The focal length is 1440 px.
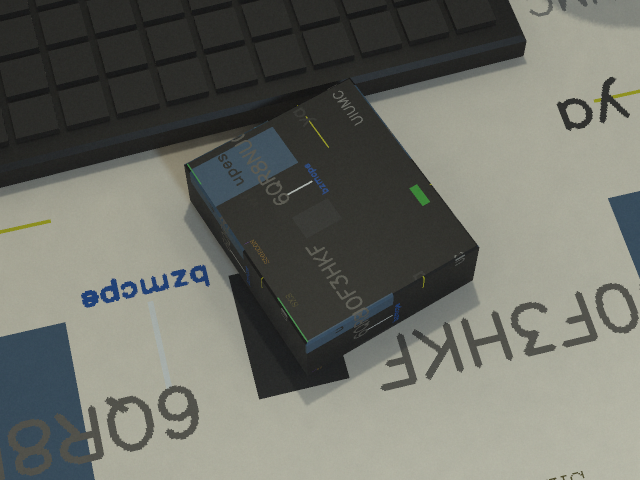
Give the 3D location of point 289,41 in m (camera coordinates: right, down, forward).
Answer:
(-0.012, -0.076, 0.549)

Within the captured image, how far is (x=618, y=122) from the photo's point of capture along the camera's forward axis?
551mm

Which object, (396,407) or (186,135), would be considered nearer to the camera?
(396,407)

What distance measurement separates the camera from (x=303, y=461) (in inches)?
19.23

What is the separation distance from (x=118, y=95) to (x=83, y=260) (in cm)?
6.4

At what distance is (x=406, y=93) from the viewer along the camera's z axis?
558 millimetres

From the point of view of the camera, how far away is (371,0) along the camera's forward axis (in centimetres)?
55.8

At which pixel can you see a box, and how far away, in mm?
(330, 224), 500 mm

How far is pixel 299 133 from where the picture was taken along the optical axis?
51.7 cm

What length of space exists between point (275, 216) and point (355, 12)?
0.100m

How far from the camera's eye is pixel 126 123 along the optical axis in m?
0.536

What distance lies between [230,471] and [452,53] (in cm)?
18.1

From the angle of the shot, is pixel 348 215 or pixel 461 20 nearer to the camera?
pixel 348 215

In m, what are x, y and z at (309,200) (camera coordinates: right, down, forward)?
(-0.004, -0.014, 0.505)

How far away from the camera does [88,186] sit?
0.539 m

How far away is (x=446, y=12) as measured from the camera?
0.558 m

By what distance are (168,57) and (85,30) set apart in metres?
0.035
